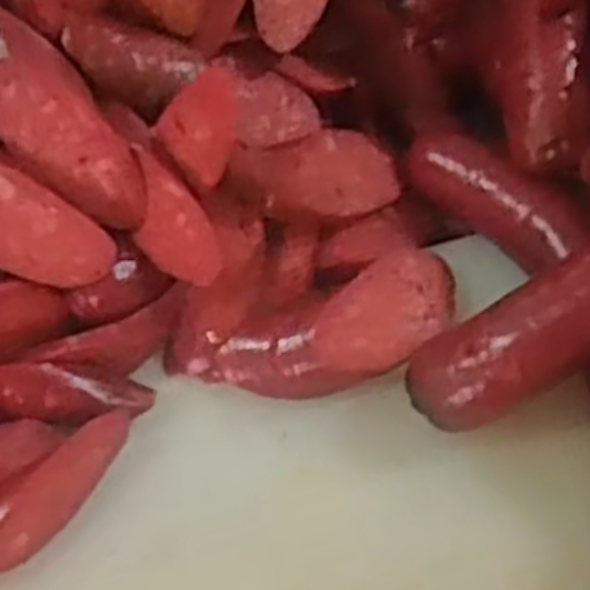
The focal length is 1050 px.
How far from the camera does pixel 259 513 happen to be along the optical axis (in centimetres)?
40.0

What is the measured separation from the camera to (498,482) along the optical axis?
0.41 m

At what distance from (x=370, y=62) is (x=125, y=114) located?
0.448 feet

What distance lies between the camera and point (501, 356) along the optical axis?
390 mm

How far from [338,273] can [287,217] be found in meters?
0.03

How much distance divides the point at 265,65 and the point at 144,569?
0.719 feet

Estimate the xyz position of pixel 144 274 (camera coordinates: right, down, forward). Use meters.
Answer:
(-0.059, -0.008, 0.412)

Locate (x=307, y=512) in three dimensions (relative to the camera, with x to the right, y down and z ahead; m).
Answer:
(0.005, 0.084, 0.403)

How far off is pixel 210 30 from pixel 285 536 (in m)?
0.21

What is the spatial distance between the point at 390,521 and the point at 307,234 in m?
0.12

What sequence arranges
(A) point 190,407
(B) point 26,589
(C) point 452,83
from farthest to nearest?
(C) point 452,83 > (A) point 190,407 > (B) point 26,589

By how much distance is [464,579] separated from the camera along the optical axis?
0.40 meters

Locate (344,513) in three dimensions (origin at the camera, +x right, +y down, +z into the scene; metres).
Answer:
(0.019, 0.085, 0.404)

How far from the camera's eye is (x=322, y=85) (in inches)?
18.56

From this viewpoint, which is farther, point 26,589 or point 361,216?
point 361,216

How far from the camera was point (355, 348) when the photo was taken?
1.370 feet

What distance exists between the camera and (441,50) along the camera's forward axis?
0.52m

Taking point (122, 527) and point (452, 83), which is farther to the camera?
point (452, 83)

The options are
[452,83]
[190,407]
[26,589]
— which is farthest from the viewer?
[452,83]

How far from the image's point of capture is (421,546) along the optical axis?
1.316 ft

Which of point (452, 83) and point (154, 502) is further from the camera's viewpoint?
point (452, 83)

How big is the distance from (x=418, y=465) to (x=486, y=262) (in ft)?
0.36

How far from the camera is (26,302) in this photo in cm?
40.0
